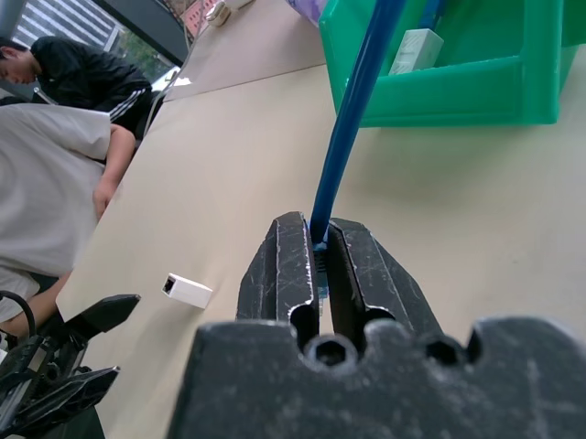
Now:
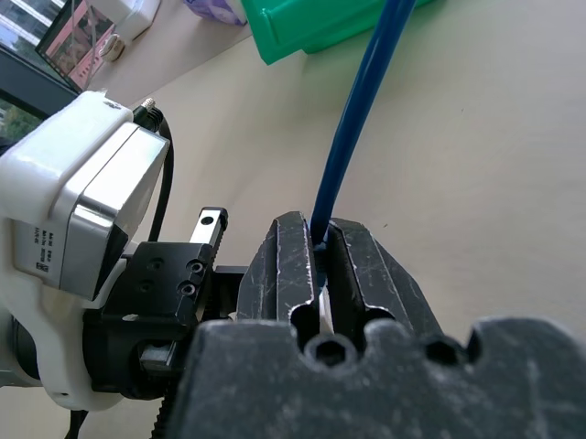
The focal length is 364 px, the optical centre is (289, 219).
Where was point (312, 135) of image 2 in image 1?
[365, 214]
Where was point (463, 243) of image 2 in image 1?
hidden
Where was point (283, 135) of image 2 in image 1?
[341, 200]
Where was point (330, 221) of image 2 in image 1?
on the gripper
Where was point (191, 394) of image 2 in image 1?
on the gripper
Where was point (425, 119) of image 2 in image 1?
[468, 255]
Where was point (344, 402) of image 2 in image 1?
on the gripper
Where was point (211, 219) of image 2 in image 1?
hidden
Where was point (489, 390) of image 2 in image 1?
on the gripper
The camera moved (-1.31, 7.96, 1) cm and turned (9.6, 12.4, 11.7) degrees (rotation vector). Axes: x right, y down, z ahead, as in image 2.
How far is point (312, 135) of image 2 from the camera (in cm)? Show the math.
Match in image 1: (365, 214)
Lens distortion: small
Without the rotation = (365, 214) rotated by (-9.6, -12.4, -11.7) degrees = (289, 267)
Parallax in y = 267 - 135 = 132 px
Pixels from centre = 267 - 219 = 48 px
Depth = (focal length × move down - pixels from centre × move ahead) / parallax = (364 × 7.96 - 48 × 1) / 132 = (2897.44 - 48) / 132 = 2849.44 / 132 = 21.6 cm
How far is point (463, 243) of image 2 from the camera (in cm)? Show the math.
Match in image 1: hidden, so can't triangulate
Depth ≈ 13.6 cm
